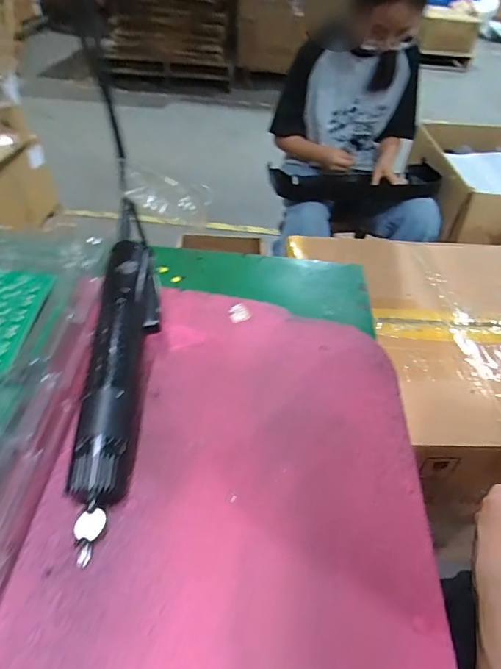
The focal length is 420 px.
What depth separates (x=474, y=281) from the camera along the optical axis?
83.8 centimetres

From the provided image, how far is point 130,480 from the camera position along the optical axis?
264mm

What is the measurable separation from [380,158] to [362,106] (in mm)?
145

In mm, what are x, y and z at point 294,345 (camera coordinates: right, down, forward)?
(37, 9, 351)

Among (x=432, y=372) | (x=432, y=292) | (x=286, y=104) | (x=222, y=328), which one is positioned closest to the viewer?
(x=222, y=328)

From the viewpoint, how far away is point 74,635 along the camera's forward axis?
0.206m

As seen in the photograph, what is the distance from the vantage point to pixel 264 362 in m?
0.337

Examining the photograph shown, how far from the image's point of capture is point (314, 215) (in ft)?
3.748

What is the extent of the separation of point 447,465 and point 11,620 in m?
0.574

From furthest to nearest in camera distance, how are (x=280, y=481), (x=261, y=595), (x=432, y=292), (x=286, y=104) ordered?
(x=286, y=104) > (x=432, y=292) > (x=280, y=481) > (x=261, y=595)

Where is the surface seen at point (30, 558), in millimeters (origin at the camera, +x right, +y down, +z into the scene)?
(-120, 122, 230)

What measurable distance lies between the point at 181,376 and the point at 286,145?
43.45 inches

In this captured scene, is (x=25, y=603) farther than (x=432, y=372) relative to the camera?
No

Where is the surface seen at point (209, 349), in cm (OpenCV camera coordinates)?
(-3.3, 1.2, 34.3)

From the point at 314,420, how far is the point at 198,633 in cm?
14.3

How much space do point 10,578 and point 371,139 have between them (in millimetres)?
1311

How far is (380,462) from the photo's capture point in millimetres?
280

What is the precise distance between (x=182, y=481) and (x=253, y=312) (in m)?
0.162

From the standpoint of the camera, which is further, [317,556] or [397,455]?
[397,455]

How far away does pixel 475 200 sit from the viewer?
1081 millimetres

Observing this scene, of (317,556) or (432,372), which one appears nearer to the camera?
(317,556)

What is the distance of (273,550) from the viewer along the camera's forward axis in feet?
0.785

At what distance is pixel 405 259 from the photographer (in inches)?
33.84
